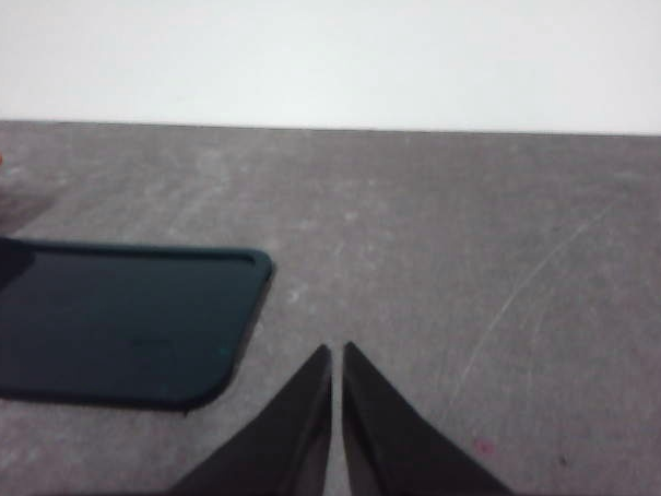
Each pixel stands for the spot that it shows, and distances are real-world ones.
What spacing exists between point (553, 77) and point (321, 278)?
0.454 m

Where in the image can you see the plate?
(107, 316)

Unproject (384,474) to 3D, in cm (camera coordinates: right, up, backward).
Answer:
(0.8, -3.3, -7.2)

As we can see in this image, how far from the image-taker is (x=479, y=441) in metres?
0.251

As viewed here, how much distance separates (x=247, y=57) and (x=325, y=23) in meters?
0.115

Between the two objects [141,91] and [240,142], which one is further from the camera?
[141,91]

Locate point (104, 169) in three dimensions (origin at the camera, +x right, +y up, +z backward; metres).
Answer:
(-0.264, 0.091, -0.579)

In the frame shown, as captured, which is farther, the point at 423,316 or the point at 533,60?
the point at 533,60

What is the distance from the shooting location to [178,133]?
0.691m

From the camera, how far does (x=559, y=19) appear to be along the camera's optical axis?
1.955 ft

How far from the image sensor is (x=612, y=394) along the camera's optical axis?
0.905ft

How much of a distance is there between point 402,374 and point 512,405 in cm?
6.2

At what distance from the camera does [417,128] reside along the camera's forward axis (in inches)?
27.00

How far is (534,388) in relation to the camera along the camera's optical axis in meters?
0.281

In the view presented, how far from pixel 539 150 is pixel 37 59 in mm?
703

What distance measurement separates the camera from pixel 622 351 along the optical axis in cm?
30.6

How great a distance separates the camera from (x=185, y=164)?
0.590m

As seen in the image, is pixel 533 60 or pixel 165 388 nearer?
pixel 165 388
